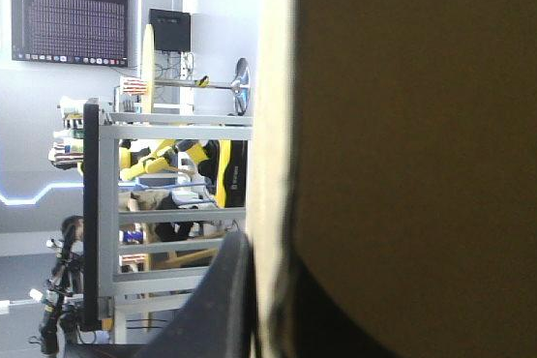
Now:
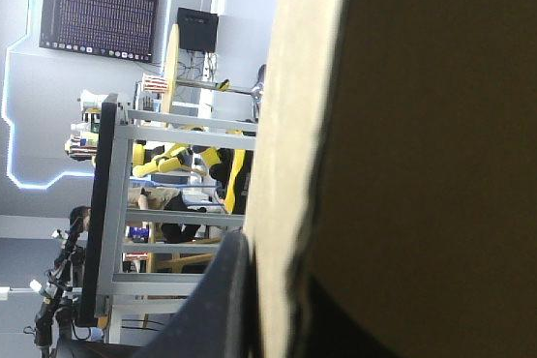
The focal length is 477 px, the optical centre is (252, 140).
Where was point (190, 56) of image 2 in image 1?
[166, 57]
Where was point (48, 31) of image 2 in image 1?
[20, 43]
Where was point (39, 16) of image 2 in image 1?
[8, 29]
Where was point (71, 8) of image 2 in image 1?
[40, 18]
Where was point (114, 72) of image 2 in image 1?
[91, 78]
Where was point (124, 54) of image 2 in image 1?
[99, 60]
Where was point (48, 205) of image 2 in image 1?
[38, 219]
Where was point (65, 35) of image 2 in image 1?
[37, 45]
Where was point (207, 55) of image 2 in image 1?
[183, 55]
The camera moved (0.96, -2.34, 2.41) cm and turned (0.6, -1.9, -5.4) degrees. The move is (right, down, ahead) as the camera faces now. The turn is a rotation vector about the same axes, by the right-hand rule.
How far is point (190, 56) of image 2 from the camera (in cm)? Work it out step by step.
In image 1: (166, 57)
Lens distortion: small
With the camera's turn undone = (166, 57) rotated by (-0.6, 1.9, 5.4) degrees = (190, 56)
Disparity in x = 190 - 190 = 0 px, too small to triangulate
Depth ≈ 659.5 cm
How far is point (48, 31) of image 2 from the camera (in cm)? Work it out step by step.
In image 1: (20, 43)
Lens distortion: small
With the camera's turn undone = (20, 43) rotated by (-0.6, 1.9, 5.4) degrees = (49, 29)
Disparity in y = 29 - 31 = -2 px, too small to triangulate
Depth ≈ 662.5 cm
